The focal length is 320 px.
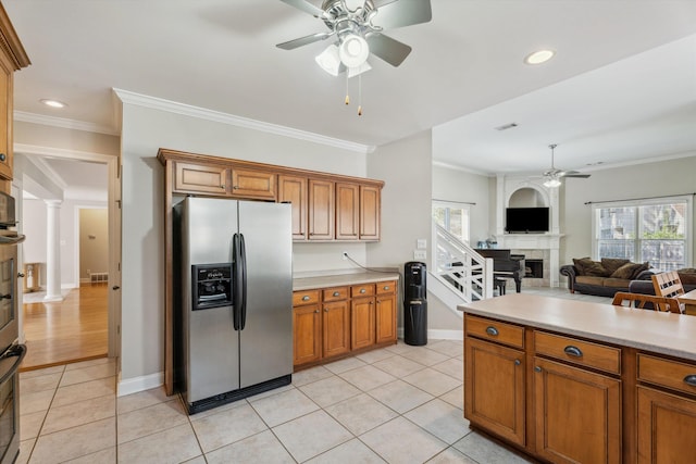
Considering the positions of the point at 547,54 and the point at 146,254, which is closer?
the point at 547,54

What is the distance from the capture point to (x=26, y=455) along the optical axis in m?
2.01

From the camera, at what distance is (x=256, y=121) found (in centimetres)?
362

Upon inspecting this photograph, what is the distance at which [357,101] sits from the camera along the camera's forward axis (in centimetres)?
316

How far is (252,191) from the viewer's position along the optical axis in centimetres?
328

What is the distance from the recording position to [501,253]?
20.3ft

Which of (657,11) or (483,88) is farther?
(483,88)

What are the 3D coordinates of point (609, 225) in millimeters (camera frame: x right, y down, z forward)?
(6213, -155, 7488)

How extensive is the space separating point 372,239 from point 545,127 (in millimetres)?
3205

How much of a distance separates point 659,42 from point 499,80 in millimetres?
1026

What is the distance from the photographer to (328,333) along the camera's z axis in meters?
3.45

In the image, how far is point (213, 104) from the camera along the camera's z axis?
318 cm

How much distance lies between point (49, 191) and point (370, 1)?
737 cm

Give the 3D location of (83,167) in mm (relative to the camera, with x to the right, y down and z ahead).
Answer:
(-4755, -1152, 5660)

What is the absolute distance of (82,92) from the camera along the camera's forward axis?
2.86m

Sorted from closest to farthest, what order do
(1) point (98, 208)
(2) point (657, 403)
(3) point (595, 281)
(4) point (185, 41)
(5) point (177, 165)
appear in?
(2) point (657, 403) < (4) point (185, 41) < (5) point (177, 165) < (3) point (595, 281) < (1) point (98, 208)

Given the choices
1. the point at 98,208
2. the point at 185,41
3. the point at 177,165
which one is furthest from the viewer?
the point at 98,208

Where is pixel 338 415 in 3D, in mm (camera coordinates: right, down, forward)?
(-72, 1438, 2467)

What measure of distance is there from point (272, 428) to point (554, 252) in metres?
8.35

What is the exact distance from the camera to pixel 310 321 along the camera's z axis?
10.9 ft

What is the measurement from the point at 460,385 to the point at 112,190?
14.1ft

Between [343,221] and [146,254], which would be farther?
[343,221]

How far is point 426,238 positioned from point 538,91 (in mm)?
2128
